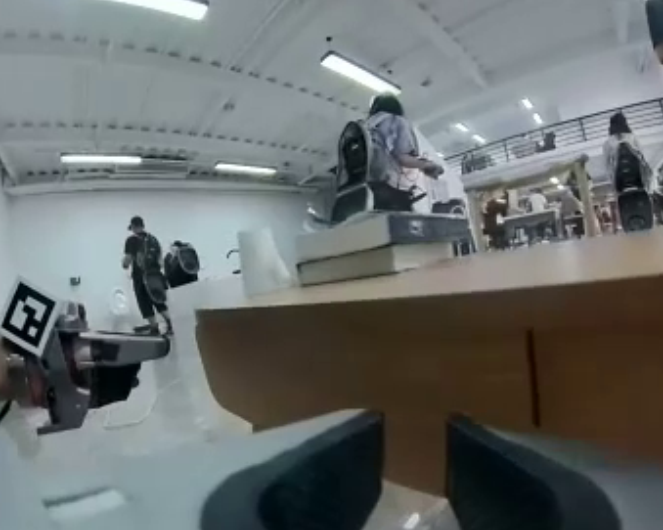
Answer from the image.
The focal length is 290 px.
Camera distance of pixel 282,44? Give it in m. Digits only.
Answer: 2.80
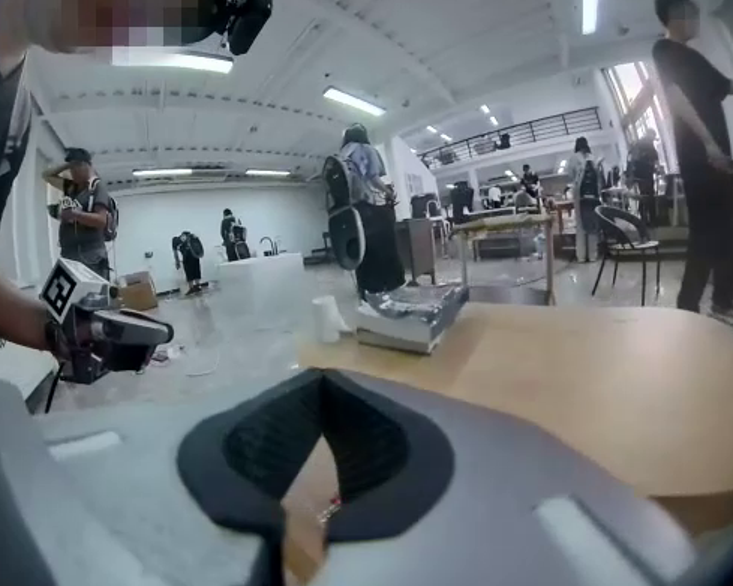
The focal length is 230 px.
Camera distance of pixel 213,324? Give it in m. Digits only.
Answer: 2.05
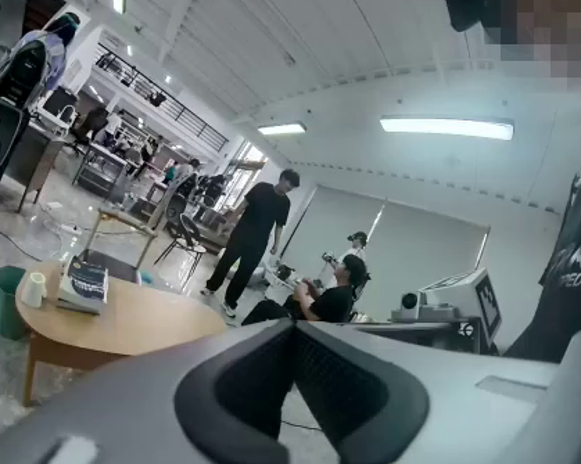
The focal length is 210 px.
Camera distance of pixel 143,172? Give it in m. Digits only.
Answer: 4.73
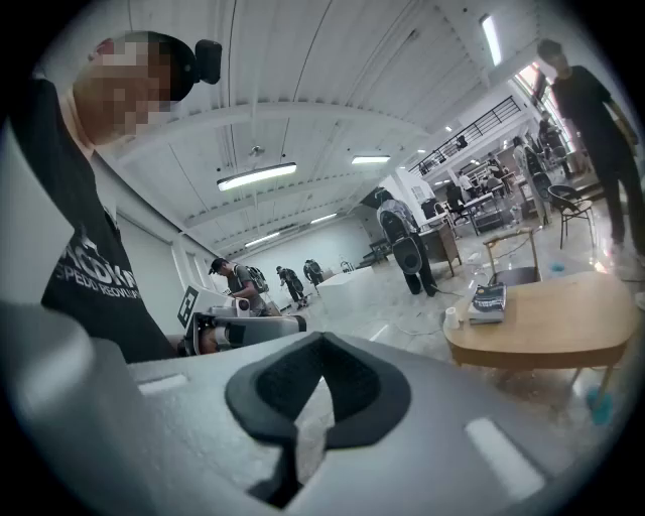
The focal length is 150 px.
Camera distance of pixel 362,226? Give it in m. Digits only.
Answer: 5.48
